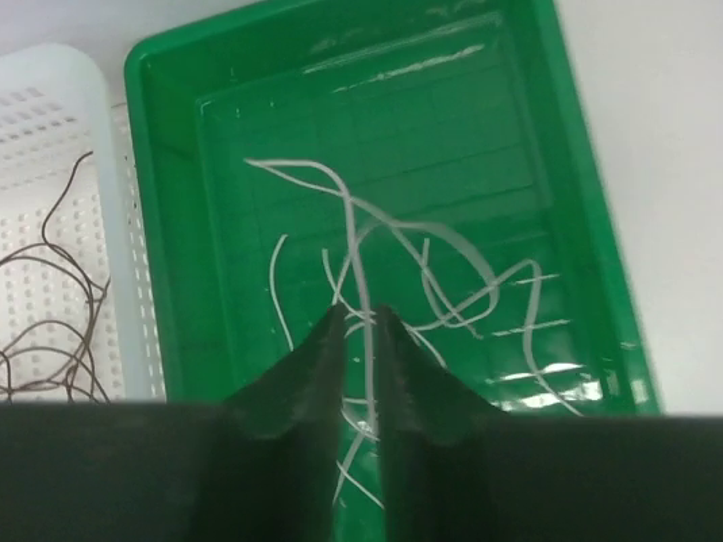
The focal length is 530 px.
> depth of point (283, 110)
Depth: 35.0 cm.
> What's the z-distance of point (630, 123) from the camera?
Estimated at 30.9 cm.
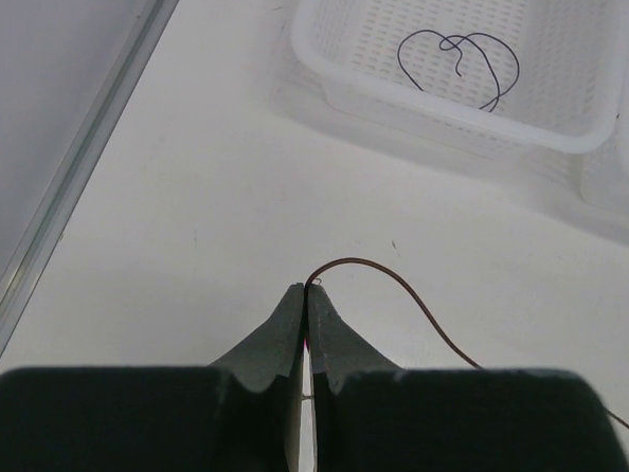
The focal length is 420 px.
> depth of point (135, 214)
Depth: 38.6 cm.
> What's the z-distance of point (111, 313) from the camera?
Estimated at 35.7 cm.
